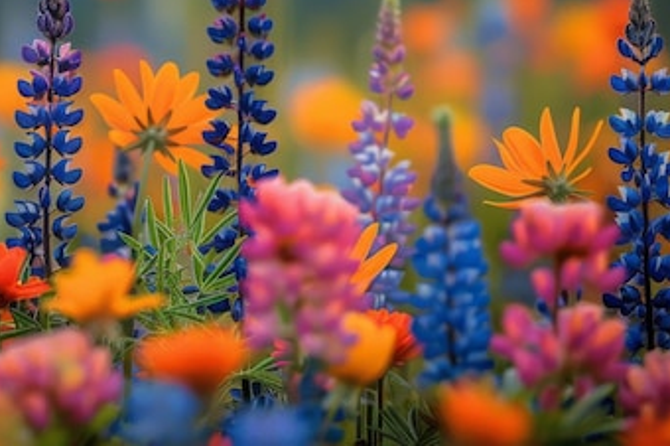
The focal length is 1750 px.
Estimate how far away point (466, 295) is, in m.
0.742
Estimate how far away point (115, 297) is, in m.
0.695
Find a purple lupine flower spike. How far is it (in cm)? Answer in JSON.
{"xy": [379, 158], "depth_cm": 86.0}
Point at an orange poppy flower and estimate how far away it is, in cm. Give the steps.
Location: (536, 164)
Endpoints: (479, 184), (598, 137)
Apparent size = sqrt((598 - 479)^2 + (184 - 137)^2) = 128 px
Physical size: about 6.0 cm
Depth = focal length * physical size / apparent size = 1750 * 6.0 / 128 = 82.0 cm
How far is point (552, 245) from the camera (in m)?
0.706
